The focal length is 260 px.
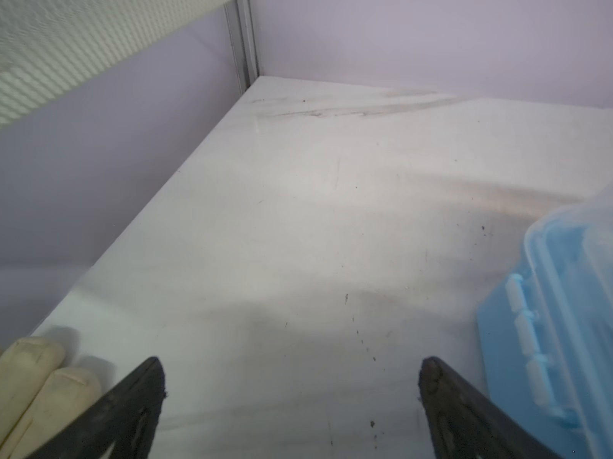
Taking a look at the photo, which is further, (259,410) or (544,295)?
(259,410)

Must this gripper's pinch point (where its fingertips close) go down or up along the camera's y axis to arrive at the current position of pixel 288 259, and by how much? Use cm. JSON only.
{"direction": "up", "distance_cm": 2.7}

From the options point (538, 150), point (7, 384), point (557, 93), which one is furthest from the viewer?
point (557, 93)

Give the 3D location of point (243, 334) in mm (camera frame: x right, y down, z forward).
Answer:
(-42, 65, 170)

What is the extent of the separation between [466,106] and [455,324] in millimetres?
289

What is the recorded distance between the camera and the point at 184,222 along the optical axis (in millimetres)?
231

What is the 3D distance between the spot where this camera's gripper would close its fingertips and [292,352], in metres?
0.071

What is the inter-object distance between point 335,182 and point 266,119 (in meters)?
0.148

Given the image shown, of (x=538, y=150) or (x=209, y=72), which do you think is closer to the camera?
(x=538, y=150)

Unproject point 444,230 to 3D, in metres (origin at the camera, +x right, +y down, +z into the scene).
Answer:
(0.113, 0.001, 0.217)

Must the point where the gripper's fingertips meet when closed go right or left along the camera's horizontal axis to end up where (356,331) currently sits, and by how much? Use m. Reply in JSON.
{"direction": "right", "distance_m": 0.035}

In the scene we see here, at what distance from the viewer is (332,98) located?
1.204 feet

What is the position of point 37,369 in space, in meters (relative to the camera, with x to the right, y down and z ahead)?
(-0.157, 0.077, 0.145)

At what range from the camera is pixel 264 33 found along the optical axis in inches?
15.66

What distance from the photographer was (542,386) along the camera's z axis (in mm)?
96

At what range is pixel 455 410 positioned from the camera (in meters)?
0.081

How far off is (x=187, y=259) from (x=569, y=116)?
0.455m

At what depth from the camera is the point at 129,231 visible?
0.748 ft

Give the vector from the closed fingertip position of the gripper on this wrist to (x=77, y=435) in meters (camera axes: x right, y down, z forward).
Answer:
(-0.050, -0.005, -0.038)

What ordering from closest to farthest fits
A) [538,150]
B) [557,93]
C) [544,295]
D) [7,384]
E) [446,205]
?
[544,295], [7,384], [446,205], [538,150], [557,93]

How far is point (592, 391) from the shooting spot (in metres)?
0.085

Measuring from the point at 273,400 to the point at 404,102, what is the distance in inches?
14.10

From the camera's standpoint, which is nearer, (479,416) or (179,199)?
(479,416)

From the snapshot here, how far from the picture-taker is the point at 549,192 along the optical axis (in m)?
0.241

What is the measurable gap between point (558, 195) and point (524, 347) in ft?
0.670

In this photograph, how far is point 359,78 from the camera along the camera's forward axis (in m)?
0.396

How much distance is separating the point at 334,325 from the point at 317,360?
0.023 metres
